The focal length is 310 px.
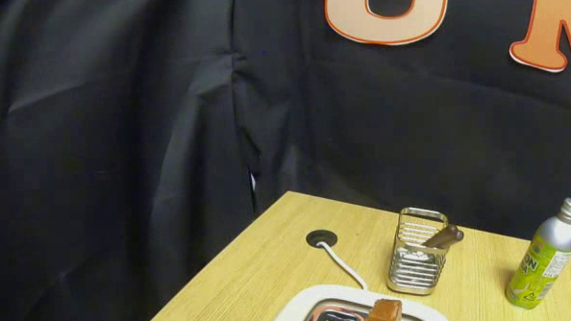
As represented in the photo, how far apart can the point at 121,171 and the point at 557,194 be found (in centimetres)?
92.8

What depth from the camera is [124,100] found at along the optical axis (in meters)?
0.600

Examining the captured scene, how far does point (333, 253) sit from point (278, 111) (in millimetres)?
483

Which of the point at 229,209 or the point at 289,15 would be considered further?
the point at 229,209

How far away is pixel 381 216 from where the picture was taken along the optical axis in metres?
0.578

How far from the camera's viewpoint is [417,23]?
54.3 cm

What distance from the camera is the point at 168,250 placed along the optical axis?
0.724 metres

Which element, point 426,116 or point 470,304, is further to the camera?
point 426,116

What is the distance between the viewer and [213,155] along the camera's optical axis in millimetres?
782

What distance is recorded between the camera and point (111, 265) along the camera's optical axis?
1.996ft

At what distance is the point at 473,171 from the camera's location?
0.574 m

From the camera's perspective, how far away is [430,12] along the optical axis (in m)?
0.518

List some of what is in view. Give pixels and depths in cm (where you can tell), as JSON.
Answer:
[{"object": "green-and-silver bottle", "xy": [544, 256], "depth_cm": 27.3}, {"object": "white cable", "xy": [337, 260]}, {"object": "wire mesh holder", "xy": [416, 253]}]

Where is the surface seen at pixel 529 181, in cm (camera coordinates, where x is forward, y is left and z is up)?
(50.4, -48.9, -2.4)

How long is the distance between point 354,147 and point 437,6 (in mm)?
418

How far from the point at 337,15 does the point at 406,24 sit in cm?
15.5

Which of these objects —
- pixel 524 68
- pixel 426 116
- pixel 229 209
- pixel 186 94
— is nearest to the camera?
pixel 524 68

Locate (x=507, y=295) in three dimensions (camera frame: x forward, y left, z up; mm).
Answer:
(333, -317, -218)
